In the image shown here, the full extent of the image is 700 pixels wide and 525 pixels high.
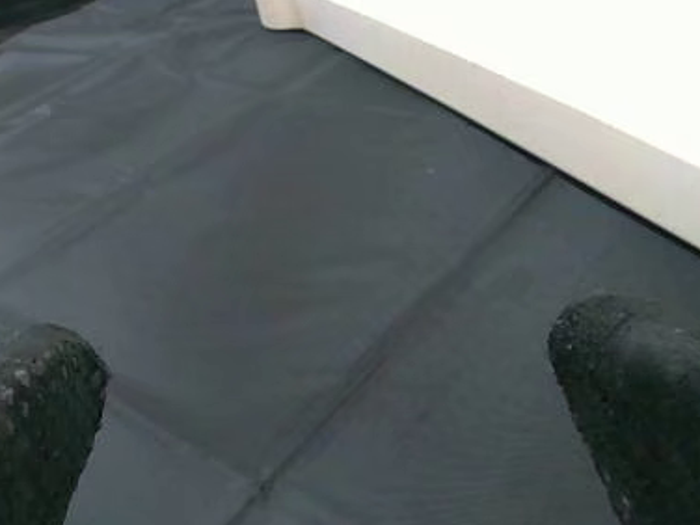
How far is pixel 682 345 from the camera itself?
81 mm

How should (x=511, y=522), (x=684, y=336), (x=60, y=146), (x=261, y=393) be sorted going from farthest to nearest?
1. (x=60, y=146)
2. (x=261, y=393)
3. (x=511, y=522)
4. (x=684, y=336)

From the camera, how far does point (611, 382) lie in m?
0.089

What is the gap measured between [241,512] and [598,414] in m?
0.145

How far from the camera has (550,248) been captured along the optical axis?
299 millimetres

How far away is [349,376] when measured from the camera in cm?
25.4

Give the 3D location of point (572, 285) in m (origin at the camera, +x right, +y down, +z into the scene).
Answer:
(0.079, 0.008, 0.278)

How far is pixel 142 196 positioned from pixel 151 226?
0.035 meters

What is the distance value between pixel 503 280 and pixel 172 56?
1.247 ft

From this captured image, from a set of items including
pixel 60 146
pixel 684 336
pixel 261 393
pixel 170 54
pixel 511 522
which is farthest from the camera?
pixel 170 54

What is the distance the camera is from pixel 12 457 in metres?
0.070

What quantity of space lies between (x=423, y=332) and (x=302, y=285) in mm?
57

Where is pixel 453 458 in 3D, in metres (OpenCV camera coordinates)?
(0.029, 0.057, 0.220)

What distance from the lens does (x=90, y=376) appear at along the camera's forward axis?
0.313 ft

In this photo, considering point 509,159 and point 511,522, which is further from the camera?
point 509,159

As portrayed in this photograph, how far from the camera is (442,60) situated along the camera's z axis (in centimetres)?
41.3

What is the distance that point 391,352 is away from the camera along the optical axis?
0.858ft

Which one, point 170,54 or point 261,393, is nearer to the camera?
point 261,393

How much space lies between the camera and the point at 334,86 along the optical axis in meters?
0.467

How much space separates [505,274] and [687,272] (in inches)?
2.42

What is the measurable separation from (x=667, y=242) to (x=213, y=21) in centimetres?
45.5

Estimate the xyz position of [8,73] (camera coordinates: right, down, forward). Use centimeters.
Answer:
(-29.2, -16.2, 62.0)

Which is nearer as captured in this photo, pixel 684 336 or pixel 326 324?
pixel 684 336
